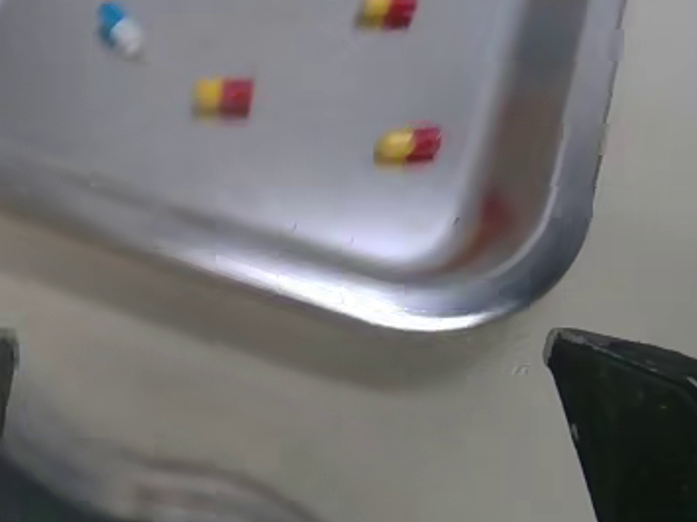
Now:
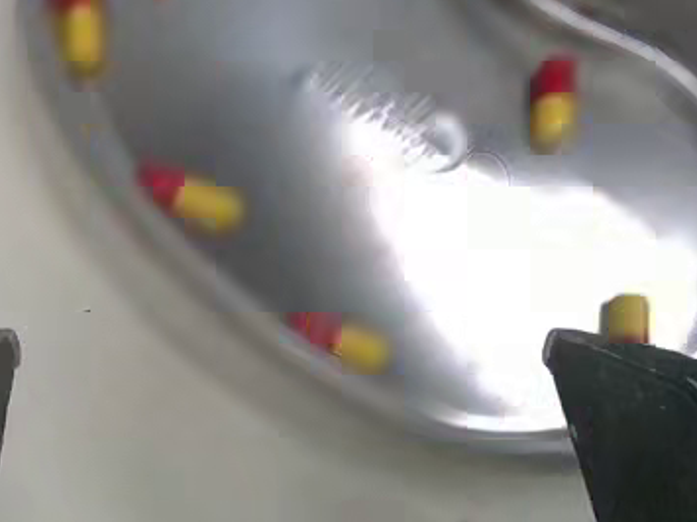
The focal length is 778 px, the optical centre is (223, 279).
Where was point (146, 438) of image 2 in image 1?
out of view
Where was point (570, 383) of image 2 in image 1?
on the gripper
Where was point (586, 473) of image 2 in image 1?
on the gripper
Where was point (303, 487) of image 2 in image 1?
out of view
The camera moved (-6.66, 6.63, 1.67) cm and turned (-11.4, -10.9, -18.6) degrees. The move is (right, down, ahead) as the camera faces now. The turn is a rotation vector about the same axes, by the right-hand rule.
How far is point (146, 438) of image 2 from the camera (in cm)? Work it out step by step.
Same point in image 1: out of view, so can't triangulate
Estimated depth ≈ 15.2 cm
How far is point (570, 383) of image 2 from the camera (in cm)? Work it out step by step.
Same point in image 1: it moves with the camera, so can't triangulate
Estimated depth ≈ 9.8 cm
